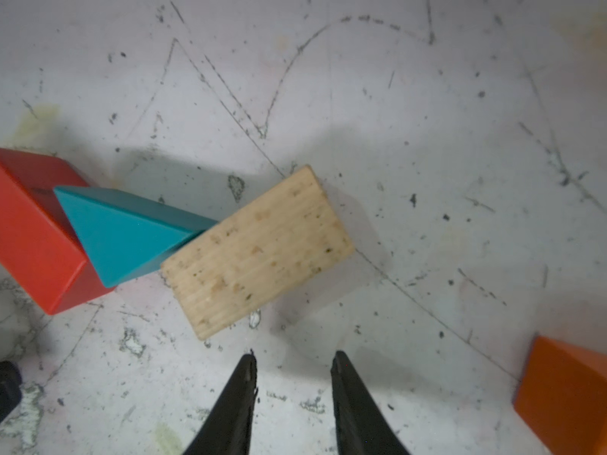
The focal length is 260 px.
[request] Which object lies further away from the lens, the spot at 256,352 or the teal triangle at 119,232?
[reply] The spot at 256,352.
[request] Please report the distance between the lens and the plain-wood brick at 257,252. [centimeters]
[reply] Approximately 8.1 centimeters.
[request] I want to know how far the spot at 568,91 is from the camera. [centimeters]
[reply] Approximately 9.5 centimeters.
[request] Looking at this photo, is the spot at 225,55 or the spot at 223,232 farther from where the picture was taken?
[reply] The spot at 225,55.
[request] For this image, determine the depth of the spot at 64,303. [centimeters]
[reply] Approximately 9.3 centimeters.
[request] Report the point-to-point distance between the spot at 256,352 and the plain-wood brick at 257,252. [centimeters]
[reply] Approximately 5.7 centimeters.
